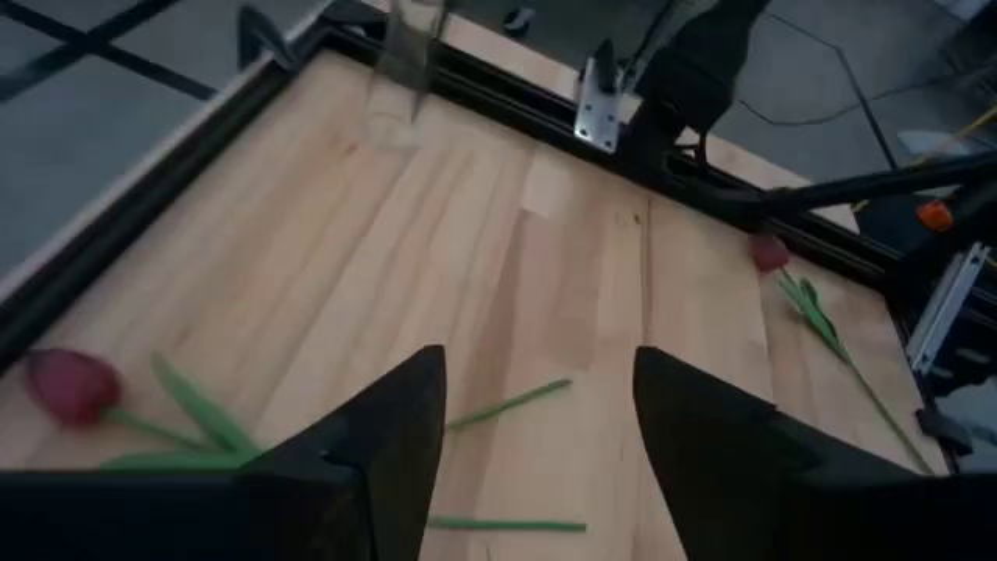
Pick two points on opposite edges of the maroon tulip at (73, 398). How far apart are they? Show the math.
True span: about 4.0 cm
Endpoints: (73, 351), (73, 427)
Apparent span = 427 - 351 = 76 px
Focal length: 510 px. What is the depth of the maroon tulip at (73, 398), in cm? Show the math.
Depth = focal length * true span / apparent span = 510 * 4.0 / 76 = 26.8 cm
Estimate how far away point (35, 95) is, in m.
1.386
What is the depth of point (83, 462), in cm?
26.3
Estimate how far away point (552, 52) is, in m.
2.433
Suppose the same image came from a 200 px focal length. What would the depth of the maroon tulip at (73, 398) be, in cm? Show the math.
Depth = focal length * true span / apparent span = 200 * 4.0 / 76 = 10.5 cm
